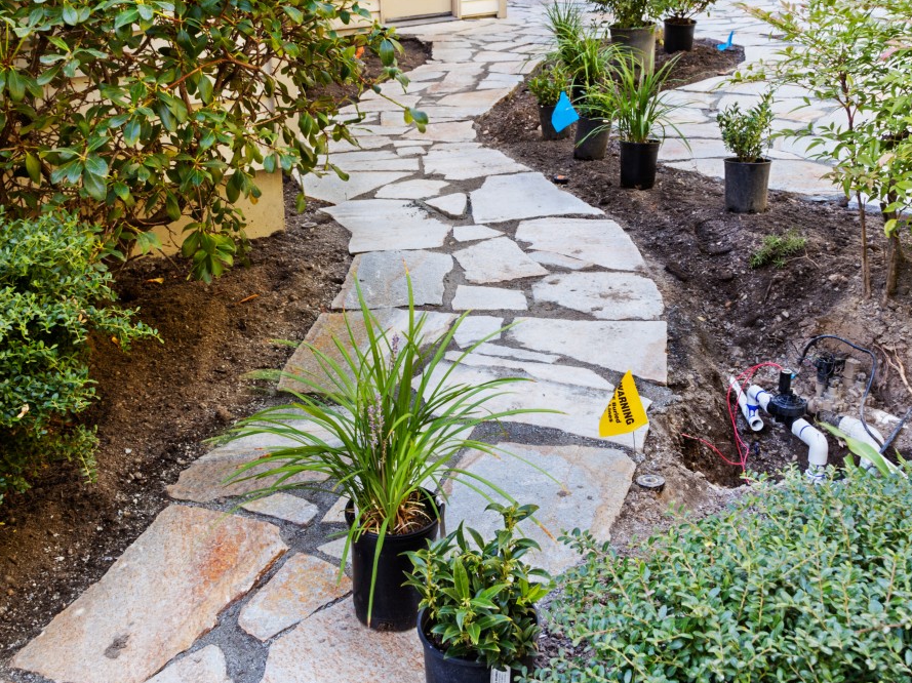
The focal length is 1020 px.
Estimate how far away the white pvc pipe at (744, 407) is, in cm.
322.7
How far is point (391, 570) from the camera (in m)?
2.279
